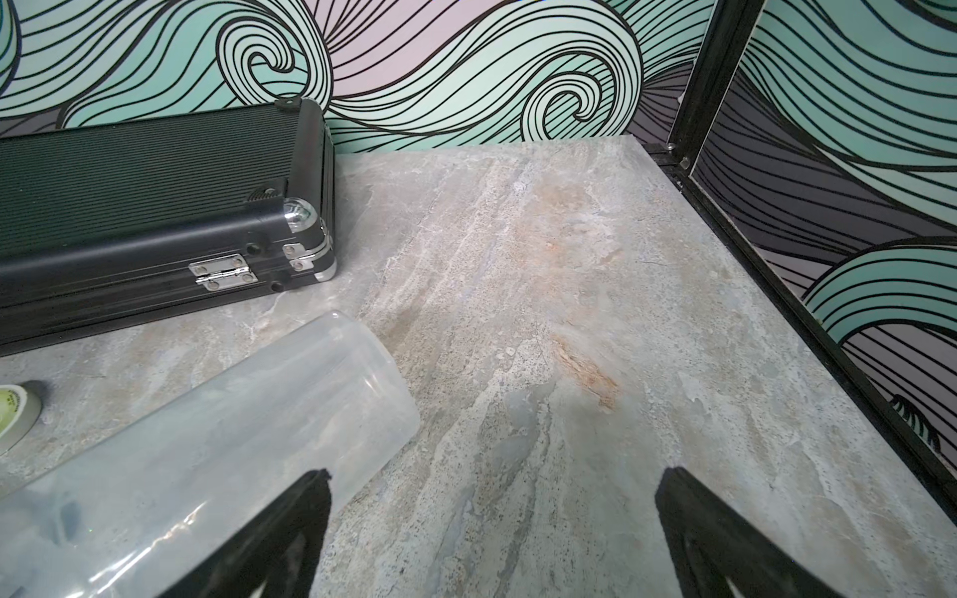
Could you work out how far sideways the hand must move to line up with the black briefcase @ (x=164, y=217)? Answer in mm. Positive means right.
-211

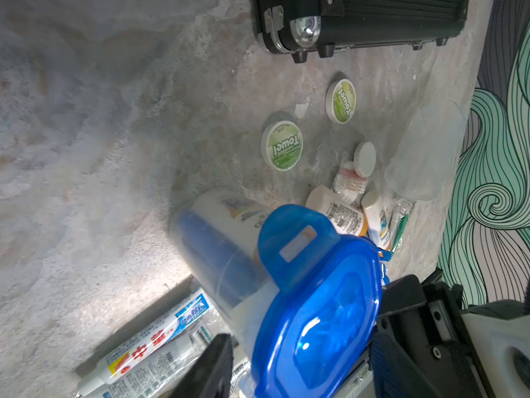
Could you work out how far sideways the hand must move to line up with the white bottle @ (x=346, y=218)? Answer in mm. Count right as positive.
+59

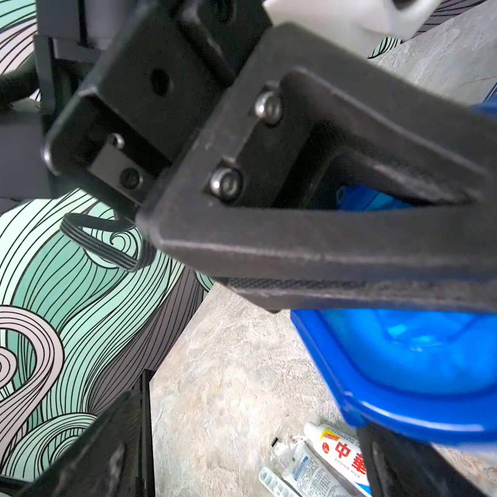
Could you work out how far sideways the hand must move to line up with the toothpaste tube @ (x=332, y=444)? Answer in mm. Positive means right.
+63

